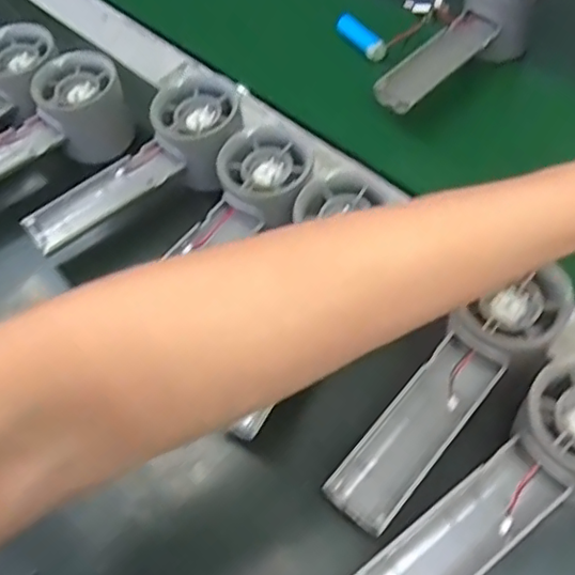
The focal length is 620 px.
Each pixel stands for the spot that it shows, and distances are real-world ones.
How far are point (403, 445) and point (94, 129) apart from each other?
0.31 metres

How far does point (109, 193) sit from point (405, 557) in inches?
11.22

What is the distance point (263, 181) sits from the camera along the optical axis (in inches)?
15.06

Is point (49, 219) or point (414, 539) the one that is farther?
point (49, 219)

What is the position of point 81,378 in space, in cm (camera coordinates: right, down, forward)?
(-6.5, 2.9, 19.7)

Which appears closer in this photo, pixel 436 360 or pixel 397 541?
pixel 397 541

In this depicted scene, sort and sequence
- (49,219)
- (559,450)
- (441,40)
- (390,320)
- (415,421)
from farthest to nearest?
(441,40) > (49,219) > (415,421) > (559,450) > (390,320)

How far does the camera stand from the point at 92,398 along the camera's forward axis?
0.20 meters

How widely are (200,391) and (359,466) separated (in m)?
0.12

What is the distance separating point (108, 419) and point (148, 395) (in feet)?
0.05

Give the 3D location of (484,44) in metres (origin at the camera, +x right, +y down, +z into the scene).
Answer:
(0.146, -0.180, 0.464)

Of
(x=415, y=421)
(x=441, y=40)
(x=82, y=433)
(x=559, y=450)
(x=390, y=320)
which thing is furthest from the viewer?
(x=441, y=40)

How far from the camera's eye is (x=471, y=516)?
0.943 ft

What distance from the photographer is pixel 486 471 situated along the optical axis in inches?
11.56

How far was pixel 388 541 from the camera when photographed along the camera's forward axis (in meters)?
0.28

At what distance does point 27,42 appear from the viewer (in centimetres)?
46.8

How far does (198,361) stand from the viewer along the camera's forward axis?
0.21 m

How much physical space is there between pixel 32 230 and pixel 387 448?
25.9cm

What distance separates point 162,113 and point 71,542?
10.38 inches

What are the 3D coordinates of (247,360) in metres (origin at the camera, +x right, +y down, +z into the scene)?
(-0.014, 0.025, 0.216)

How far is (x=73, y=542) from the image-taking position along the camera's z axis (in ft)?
1.04

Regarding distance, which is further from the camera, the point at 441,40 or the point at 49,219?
the point at 441,40

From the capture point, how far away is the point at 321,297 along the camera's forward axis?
21.9 centimetres
